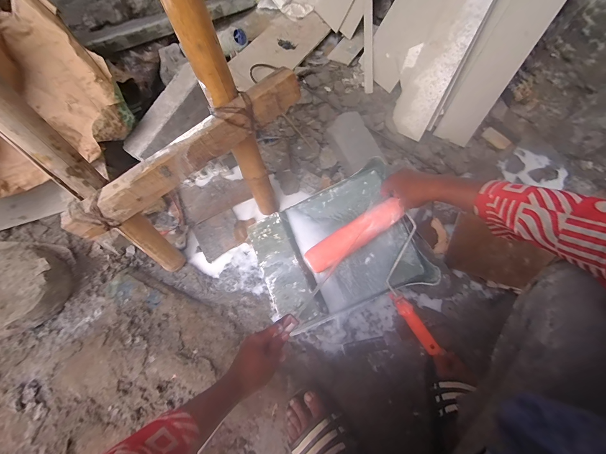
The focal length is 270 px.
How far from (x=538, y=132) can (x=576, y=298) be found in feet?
2.529

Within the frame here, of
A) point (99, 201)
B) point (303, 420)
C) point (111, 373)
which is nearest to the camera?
point (99, 201)

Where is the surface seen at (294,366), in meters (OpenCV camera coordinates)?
(-0.019, 0.315, 0.610)

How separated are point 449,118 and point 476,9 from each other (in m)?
0.252

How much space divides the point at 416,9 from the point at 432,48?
130mm

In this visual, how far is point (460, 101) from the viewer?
76.7 cm

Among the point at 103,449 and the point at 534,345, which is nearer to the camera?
the point at 534,345

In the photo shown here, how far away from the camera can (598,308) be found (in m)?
0.314

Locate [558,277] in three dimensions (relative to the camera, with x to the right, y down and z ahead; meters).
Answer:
(0.337, 0.067, 0.355)

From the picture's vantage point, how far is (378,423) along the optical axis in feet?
1.828

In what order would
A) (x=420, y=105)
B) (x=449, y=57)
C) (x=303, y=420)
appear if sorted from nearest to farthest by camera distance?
(x=303, y=420), (x=449, y=57), (x=420, y=105)

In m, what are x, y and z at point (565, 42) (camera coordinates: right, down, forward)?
(0.723, -0.508, 0.743)

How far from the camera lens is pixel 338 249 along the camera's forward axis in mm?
580

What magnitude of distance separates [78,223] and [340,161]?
0.600 m

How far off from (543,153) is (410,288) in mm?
635

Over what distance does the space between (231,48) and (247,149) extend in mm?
487

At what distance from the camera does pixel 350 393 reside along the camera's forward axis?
57.6 cm

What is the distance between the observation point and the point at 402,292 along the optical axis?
0.697 m

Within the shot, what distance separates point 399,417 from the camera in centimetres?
57.3

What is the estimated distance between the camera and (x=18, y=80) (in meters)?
0.611

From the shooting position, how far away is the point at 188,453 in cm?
28.7

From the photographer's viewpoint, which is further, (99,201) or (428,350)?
(428,350)

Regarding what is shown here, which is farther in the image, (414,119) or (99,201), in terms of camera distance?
(414,119)
